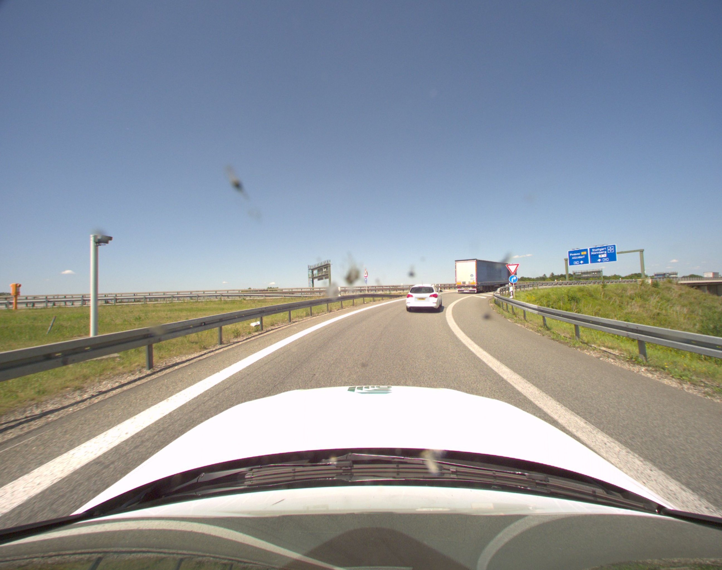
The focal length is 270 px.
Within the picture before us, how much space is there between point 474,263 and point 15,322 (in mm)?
33343

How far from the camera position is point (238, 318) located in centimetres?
745

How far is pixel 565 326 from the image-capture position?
9.05m

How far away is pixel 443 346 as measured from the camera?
632 cm

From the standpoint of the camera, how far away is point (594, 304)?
32674mm

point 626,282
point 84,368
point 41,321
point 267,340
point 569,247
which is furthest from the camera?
point 569,247

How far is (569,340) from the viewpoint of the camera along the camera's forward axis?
714cm

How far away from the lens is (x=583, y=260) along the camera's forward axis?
69156 mm

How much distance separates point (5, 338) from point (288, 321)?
789 centimetres

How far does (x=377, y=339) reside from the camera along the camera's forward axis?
7.19 metres

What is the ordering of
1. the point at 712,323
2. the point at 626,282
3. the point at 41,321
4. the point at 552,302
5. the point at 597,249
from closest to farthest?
the point at 41,321
the point at 552,302
the point at 712,323
the point at 626,282
the point at 597,249

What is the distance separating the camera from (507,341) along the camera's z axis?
6.93m

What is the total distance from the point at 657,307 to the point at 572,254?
1279 inches

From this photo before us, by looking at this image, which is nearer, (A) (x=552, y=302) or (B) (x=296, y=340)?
(B) (x=296, y=340)

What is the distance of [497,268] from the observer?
3724cm

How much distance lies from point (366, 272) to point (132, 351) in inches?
1056

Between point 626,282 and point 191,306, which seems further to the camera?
point 626,282

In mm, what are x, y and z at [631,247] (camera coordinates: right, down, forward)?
(60692, -8031, 61716)

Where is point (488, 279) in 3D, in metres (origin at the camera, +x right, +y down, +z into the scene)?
(15.44, -0.48, 34.05)

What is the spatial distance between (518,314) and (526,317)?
1.65m

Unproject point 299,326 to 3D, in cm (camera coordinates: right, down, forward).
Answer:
(-224, 144, 913)

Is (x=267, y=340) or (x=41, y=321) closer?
(x=267, y=340)

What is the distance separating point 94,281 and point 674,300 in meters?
70.3
